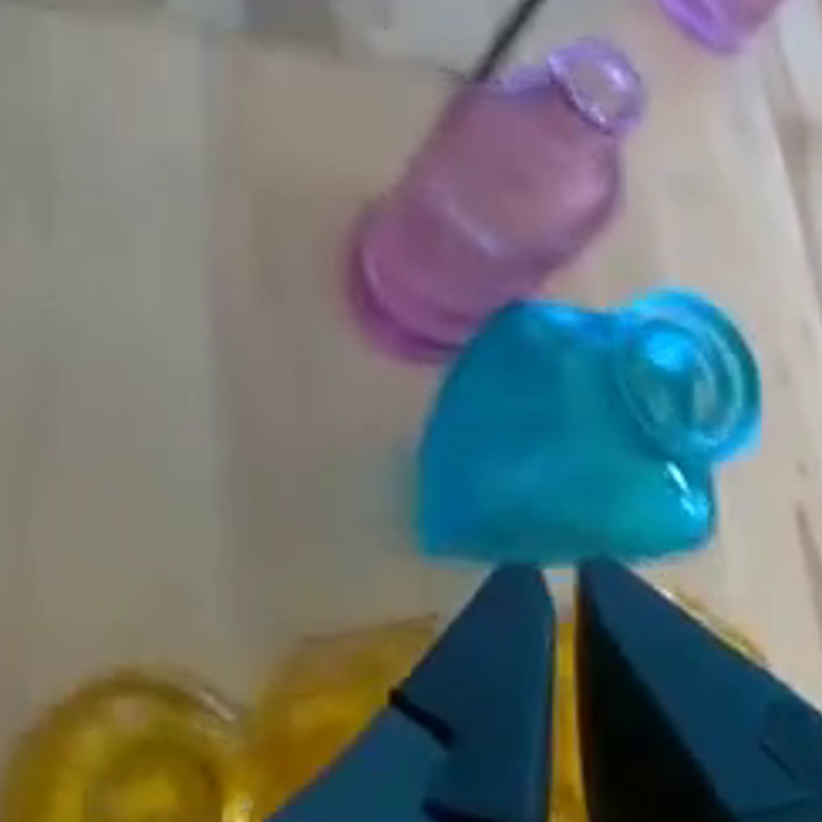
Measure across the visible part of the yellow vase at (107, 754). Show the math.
Physical size: about 4.8 cm
Edges: (15, 754), (240, 754)
Apparent size = 240 - 15 = 225 px
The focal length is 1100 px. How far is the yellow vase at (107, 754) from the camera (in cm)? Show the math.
Depth = focal length * physical size / apparent size = 1100 * 4.8 / 225 = 23.5 cm
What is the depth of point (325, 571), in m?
0.351
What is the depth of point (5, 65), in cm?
36.3
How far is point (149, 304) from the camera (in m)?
0.357
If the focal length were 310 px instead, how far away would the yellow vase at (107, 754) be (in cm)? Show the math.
Depth = focal length * physical size / apparent size = 310 * 4.8 / 225 = 6.6 cm
